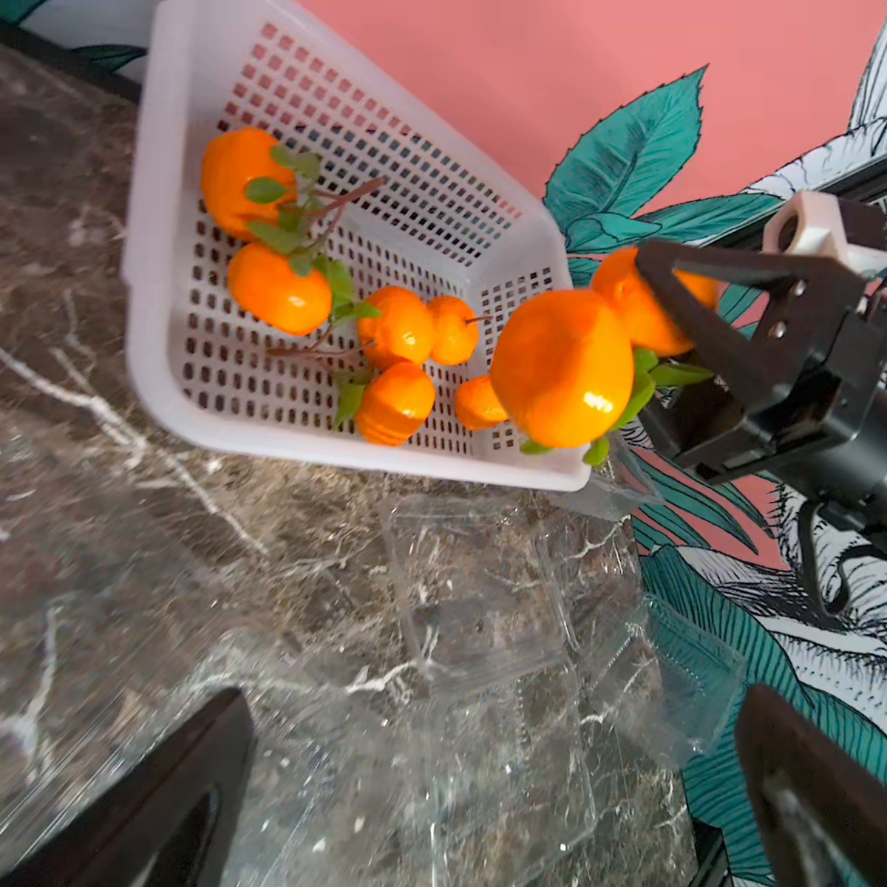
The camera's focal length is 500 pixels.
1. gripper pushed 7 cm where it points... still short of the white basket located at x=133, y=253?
yes
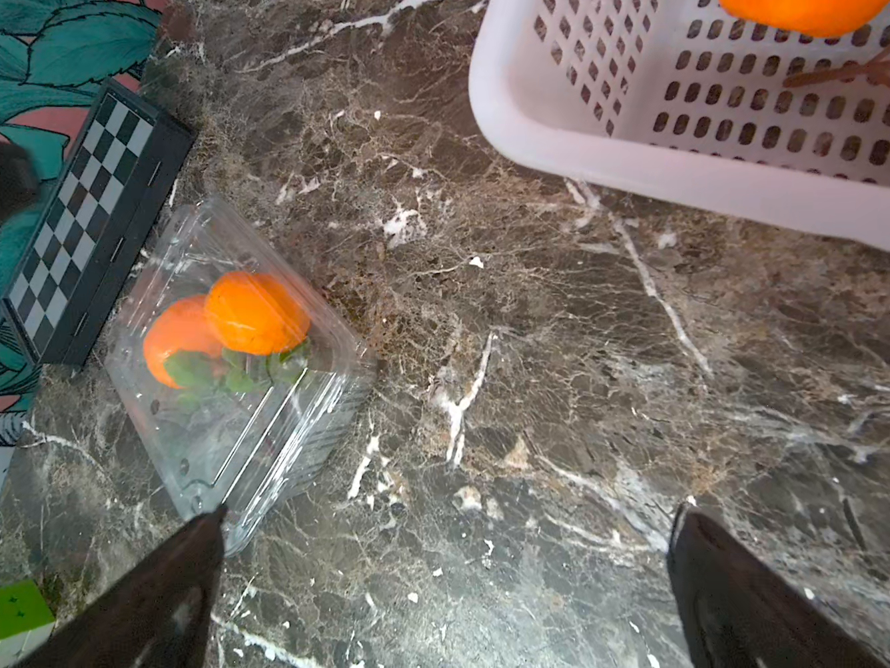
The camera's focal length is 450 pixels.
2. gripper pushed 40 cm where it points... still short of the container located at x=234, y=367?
no
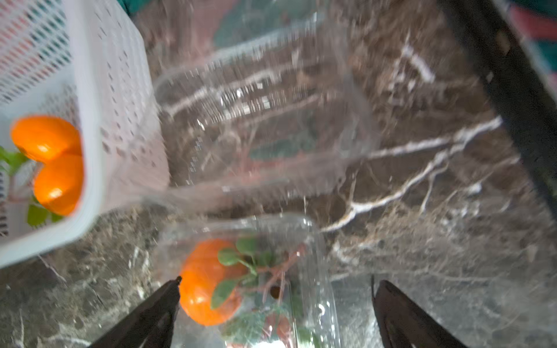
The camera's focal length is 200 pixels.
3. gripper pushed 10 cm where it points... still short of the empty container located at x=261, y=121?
yes
